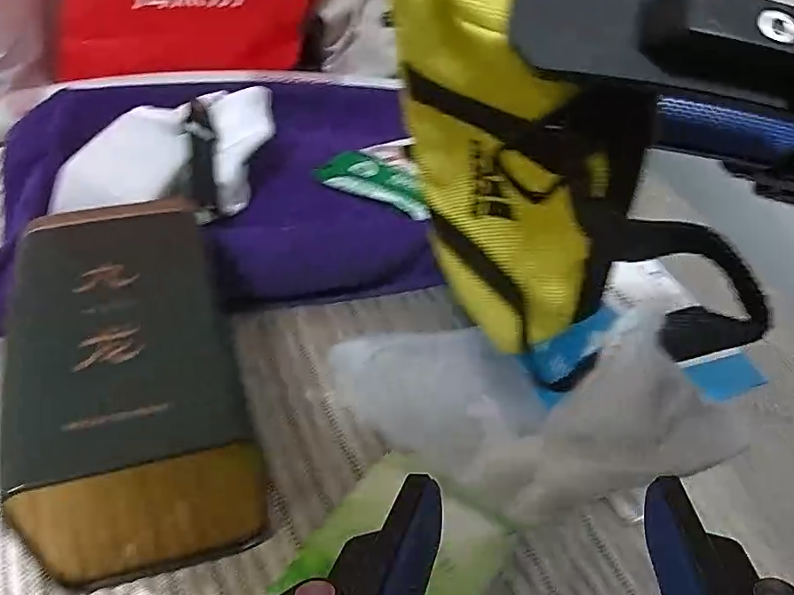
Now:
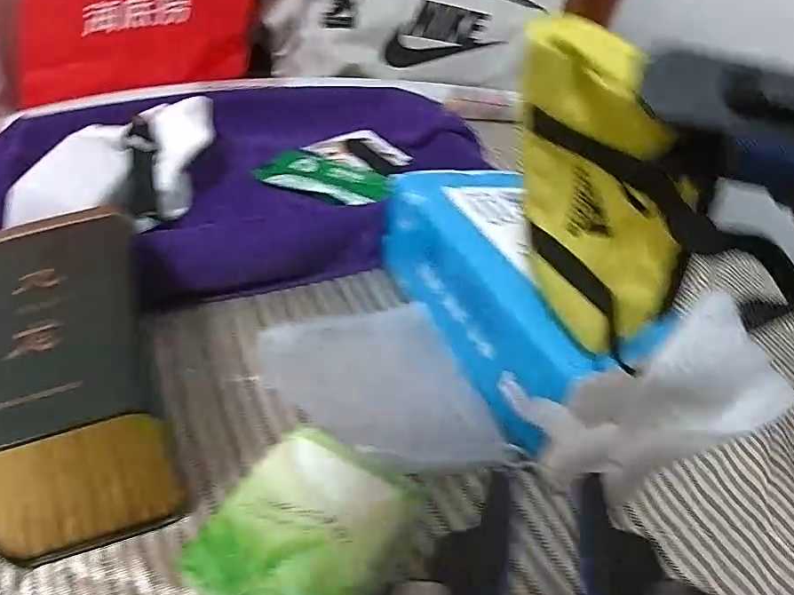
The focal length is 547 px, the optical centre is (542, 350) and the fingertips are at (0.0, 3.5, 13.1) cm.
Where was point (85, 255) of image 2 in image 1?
[162, 254]
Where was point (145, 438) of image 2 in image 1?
[239, 466]
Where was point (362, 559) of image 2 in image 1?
[469, 594]
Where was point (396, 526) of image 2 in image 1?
[498, 562]
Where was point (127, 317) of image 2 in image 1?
[214, 330]
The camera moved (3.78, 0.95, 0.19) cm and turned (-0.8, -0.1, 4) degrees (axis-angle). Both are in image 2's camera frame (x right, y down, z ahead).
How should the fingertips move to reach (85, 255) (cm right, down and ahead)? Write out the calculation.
Match in image 1: (162, 254)
Lens distortion: too large to triangulate
Estimated depth: about 14.7 cm
Right of the camera: about -16.9 cm
Down from the camera: about -3.5 cm
Offset = (right, down, depth) - fingertips = (-16.9, -3.5, 14.7) - (0.0, 3.5, 13.1) = (-16.9, -7.0, 1.6) cm
Between the fingers? no
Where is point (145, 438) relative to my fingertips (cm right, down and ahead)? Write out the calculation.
Match in image 1: (239, 466)
Lens distortion: too large to triangulate
Estimated depth: about 12.6 cm
Right of the camera: about -11.5 cm
Down from the camera: about 2.5 cm
Offset = (right, down, depth) - fingertips = (-11.5, 2.5, 12.6) - (0.0, 3.5, 13.1) = (-11.5, -1.0, -0.5) cm
Between the fingers? no
